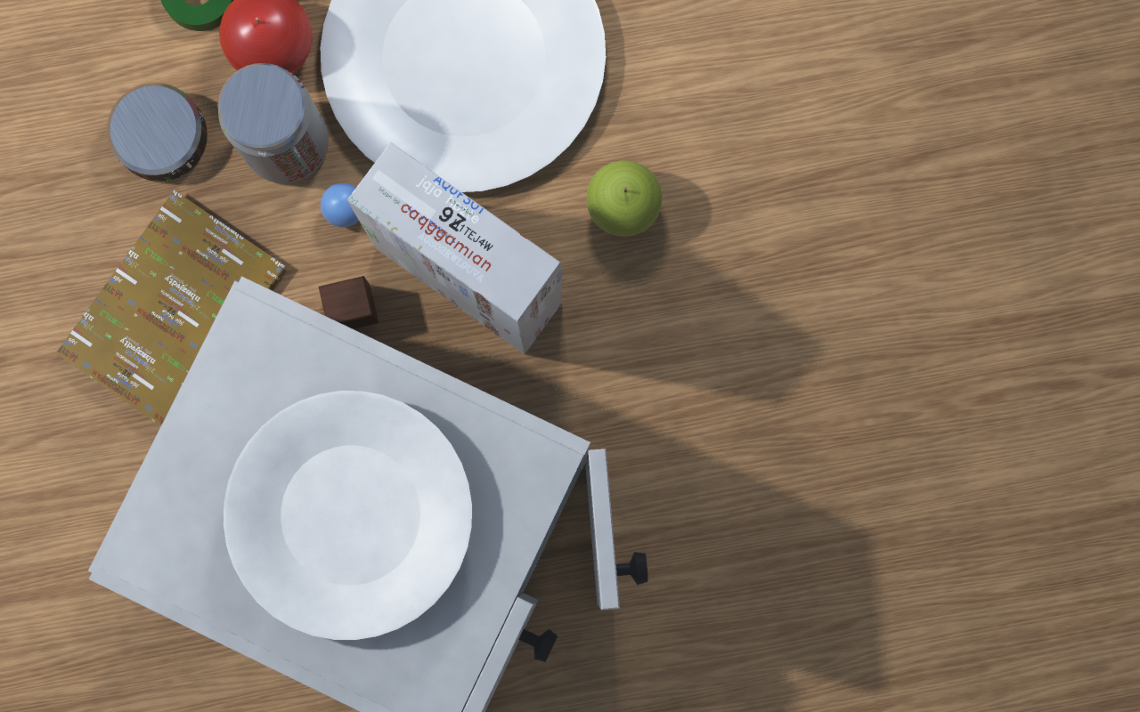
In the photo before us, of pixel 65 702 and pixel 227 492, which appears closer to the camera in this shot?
pixel 227 492

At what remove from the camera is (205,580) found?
1378 mm

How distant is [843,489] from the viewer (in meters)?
1.602

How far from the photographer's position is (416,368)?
139.7 cm

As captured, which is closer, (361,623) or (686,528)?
(361,623)

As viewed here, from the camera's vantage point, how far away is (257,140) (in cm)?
150.2

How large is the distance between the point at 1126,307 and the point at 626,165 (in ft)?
1.549

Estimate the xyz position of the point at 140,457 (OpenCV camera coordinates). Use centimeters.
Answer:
(-38.5, 9.1, 160.5)

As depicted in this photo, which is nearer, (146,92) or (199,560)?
(199,560)

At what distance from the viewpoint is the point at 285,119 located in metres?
1.504

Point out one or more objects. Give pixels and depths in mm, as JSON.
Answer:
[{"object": "book", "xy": [164, 305], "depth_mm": 1608}, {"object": "box", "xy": [458, 247], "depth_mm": 1407}]

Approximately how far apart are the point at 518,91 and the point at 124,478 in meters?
0.500

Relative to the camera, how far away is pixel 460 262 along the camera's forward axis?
140.6 cm

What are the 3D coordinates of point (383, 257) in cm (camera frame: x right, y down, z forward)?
(-16.9, -8.9, 162.7)

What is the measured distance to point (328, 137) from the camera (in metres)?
1.633

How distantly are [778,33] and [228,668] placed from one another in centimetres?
76.1

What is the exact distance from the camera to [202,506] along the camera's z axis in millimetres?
1385

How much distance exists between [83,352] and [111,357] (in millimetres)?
26
